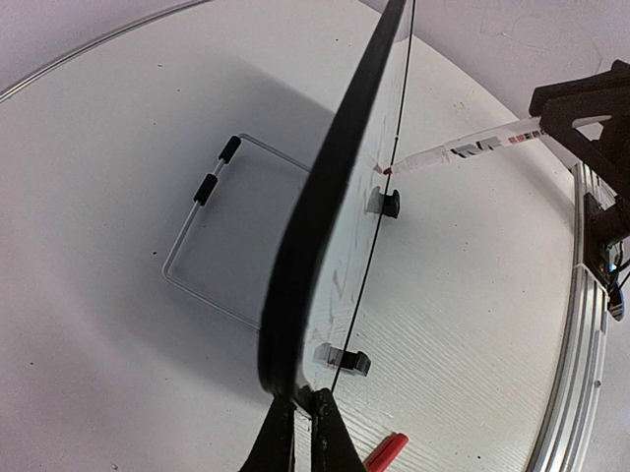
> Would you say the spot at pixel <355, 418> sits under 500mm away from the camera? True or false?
true
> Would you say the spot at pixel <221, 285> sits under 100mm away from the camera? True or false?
false
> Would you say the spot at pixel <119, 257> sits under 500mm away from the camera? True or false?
true
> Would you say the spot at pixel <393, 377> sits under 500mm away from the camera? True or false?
true
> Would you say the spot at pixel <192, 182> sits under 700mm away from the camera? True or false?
true
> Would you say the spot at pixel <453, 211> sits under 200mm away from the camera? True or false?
false
